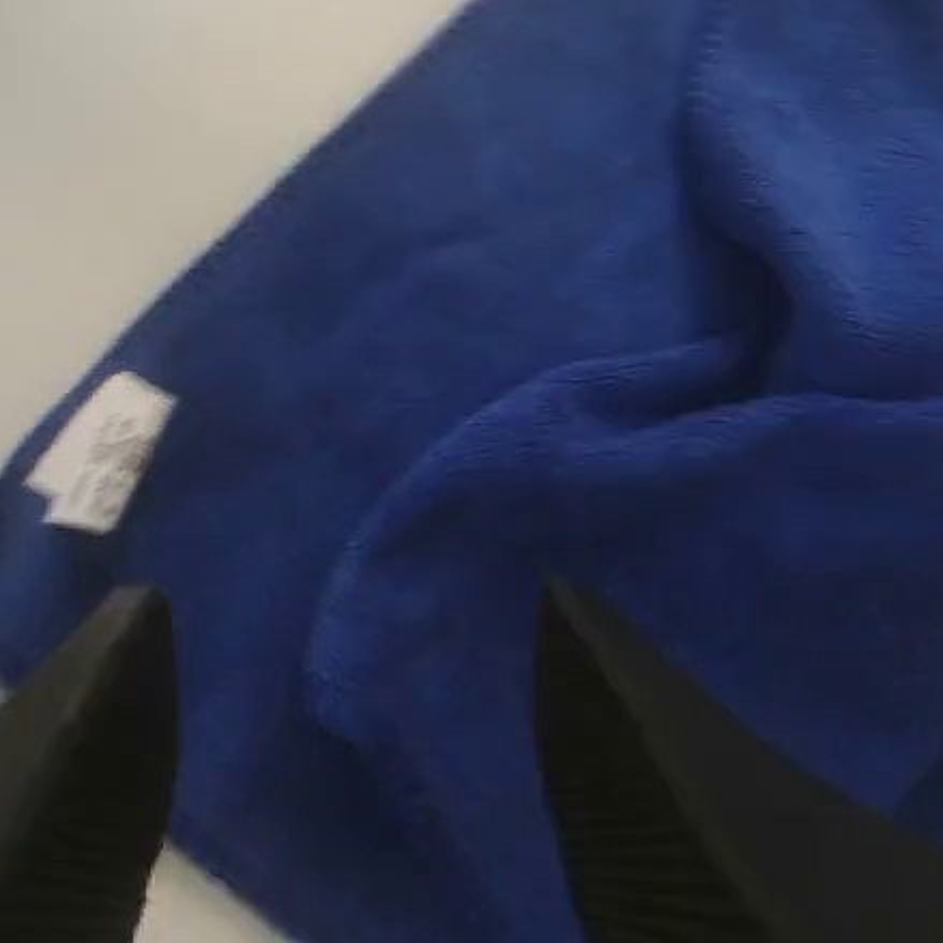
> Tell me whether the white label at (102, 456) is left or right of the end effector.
In the photo, the white label at (102, 456) is found to the left of the gripper.
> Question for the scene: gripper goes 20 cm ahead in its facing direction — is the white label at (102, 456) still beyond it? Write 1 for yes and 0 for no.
0
